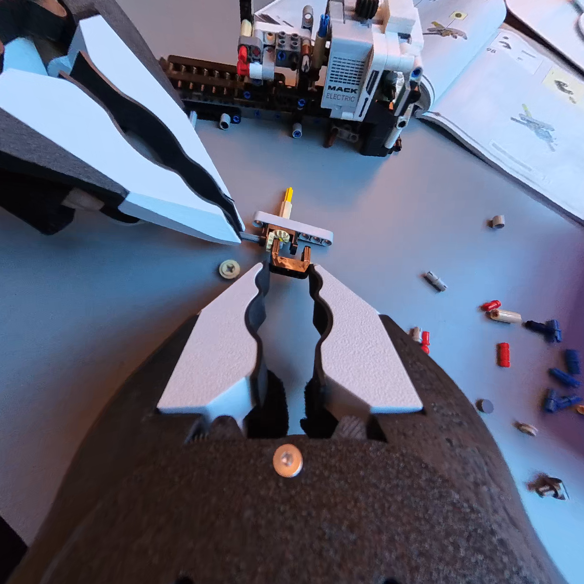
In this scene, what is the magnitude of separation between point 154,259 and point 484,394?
0.224 m

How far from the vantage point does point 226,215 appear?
0.136 meters

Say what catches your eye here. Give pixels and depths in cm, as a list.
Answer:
- half-built truck model (316,72): 16.7 cm
- beam (293,229): 15.9 cm
- grey axle (251,237): 15.6 cm
- open instruction booklet (505,110): 22.8 cm

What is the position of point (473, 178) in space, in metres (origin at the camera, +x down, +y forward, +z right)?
(-0.095, 0.206, 0.152)

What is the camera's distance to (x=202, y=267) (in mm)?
157

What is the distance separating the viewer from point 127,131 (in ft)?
0.386

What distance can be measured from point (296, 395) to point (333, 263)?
8.8 centimetres

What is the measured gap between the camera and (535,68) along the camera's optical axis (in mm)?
252

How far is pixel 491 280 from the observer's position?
0.178 metres

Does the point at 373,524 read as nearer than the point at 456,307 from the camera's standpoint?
Yes

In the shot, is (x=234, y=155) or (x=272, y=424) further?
(x=234, y=155)

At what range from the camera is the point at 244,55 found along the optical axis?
153 mm

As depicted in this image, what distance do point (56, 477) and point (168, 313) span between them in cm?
9.1

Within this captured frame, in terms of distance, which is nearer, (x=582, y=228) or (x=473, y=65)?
(x=582, y=228)

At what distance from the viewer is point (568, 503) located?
139mm

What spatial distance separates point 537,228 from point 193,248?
0.265 meters

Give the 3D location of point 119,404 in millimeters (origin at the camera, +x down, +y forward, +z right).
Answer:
(29, 64, -45)

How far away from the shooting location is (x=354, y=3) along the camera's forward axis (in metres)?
0.150
